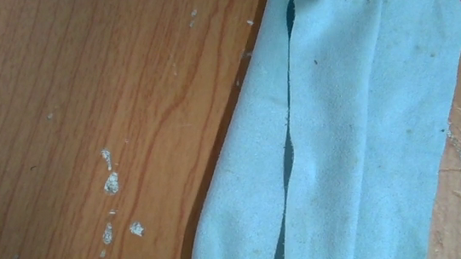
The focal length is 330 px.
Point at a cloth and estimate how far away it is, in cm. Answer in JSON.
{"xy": [354, 170], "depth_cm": 10.2}
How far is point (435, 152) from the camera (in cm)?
10.5
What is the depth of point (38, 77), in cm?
11.5
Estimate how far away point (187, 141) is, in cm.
10.9
